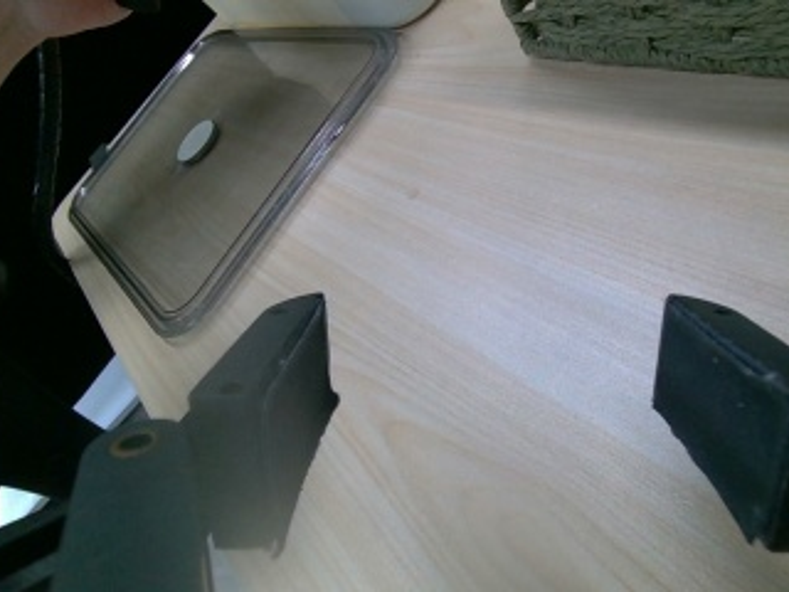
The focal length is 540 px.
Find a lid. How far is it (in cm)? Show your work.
Location: (218, 151)
Edges: (118, 282), (313, 30)
Apparent size = sqrt((313 - 118)^2 + (282 - 30)^2) = 319 px
Physical size: about 20.5 cm
Depth = focal length * physical size / apparent size = 540 * 20.5 / 319 = 34.7 cm
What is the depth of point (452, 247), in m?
0.20
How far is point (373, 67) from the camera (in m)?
0.29
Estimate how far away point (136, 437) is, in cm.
6.6
